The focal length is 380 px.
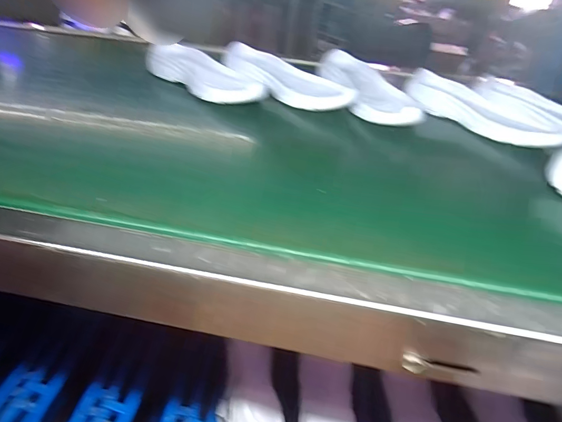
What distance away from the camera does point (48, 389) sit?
61.3 centimetres

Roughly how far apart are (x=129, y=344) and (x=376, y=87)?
64.3 cm

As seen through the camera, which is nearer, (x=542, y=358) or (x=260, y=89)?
(x=260, y=89)

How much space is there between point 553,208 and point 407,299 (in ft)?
1.025

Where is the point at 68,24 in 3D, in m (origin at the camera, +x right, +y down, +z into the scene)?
(-0.817, -0.718, 1.391)

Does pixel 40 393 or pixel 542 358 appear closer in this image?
pixel 40 393

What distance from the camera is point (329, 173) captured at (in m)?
0.623

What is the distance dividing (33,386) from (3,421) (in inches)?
2.39

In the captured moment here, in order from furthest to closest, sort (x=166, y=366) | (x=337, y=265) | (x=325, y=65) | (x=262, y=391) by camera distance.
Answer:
(x=325, y=65)
(x=166, y=366)
(x=262, y=391)
(x=337, y=265)

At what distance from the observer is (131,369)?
0.649 meters

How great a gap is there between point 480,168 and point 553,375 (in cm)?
38.9

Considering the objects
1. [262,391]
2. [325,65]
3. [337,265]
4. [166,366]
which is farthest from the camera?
[325,65]

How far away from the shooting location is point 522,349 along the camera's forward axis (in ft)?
2.238

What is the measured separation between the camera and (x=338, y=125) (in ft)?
2.058

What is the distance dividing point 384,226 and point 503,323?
1.066 ft

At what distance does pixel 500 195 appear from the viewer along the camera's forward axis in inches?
21.24

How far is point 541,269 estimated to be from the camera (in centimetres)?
50.4

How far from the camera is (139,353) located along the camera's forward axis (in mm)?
666

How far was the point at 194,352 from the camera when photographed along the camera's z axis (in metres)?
0.676

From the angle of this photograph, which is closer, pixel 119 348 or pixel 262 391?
pixel 262 391

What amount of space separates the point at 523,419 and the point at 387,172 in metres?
0.452

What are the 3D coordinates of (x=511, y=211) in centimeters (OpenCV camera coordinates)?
(30.9, 0.0, 53.0)

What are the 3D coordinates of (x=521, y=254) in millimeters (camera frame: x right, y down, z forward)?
(316, 57, 522)
